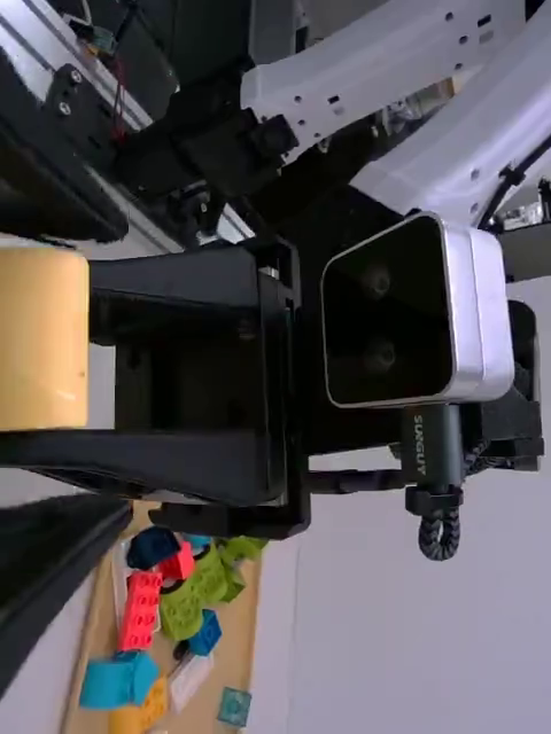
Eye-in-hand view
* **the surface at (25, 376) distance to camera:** 2.9 inches
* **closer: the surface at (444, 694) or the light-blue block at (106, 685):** the light-blue block at (106, 685)
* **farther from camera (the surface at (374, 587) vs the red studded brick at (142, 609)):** the surface at (374, 587)
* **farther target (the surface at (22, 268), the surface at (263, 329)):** the surface at (263, 329)
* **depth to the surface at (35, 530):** 3.1 inches
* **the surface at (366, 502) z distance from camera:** 28.0 inches
